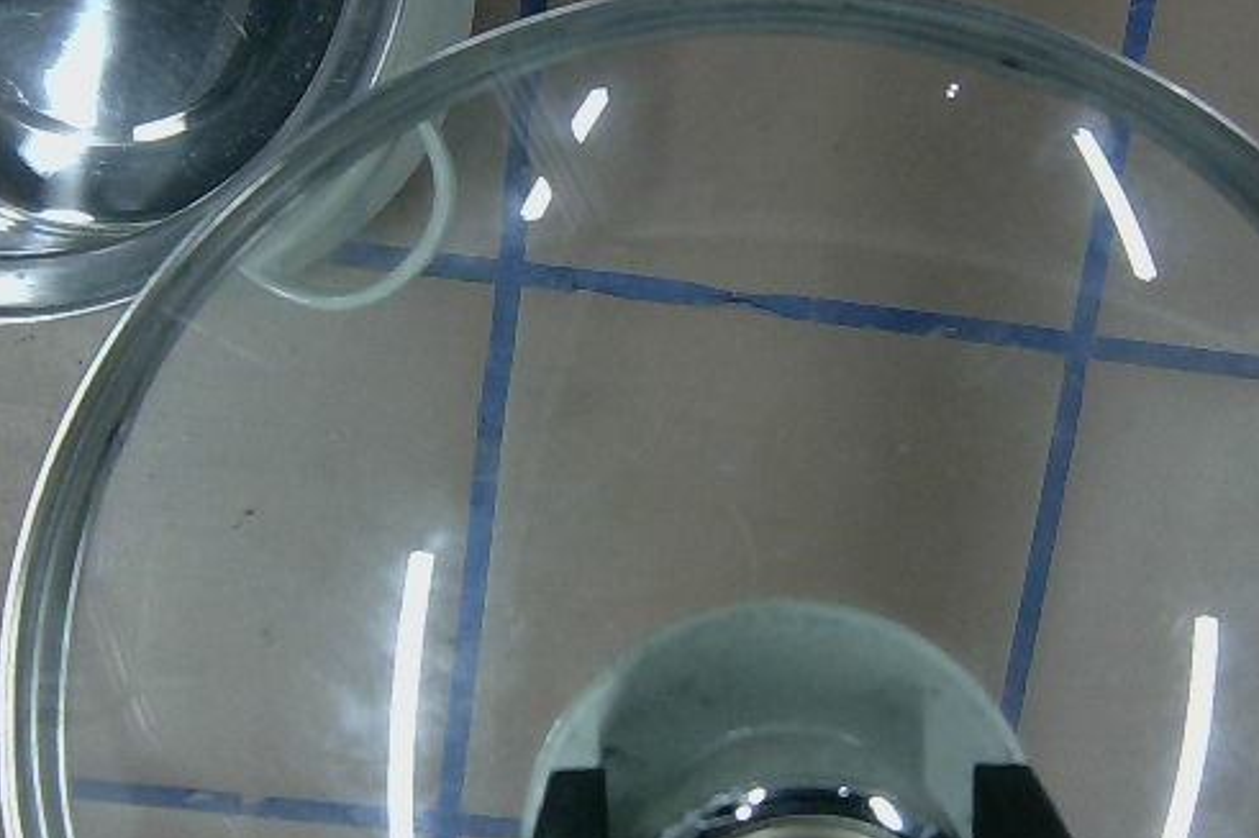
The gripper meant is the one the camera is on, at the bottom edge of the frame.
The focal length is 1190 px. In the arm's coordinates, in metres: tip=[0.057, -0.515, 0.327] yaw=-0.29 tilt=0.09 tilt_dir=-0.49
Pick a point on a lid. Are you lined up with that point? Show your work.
Lid: at (857, 298)
Where the gripper would land: (788, 835)
Gap right in the image ~ 0.079 m
Gap up in the image ~ 0.061 m
Image right, in the arm's axes = (cos(yaw), sin(yaw)) = (cos(-0.29), sin(-0.29)) = (0.958, -0.286)
Image up, in the arm's axes = (-sin(yaw), cos(yaw)) = (0.286, 0.958)
Move = gap right * image right + gap up * image up = 0.079 * (0.958, -0.286) + 0.061 * (0.286, 0.958) = (0.093, 0.036) m
Target = tip + move = (0.057, -0.515) + (0.093, 0.036) = (0.150, -0.479) m
Distance to move = sqrt(0.093**2 + 0.036**2) = 0.100 m
Lined up (within 0.02 m)? 0.100 >= 0.02, so no
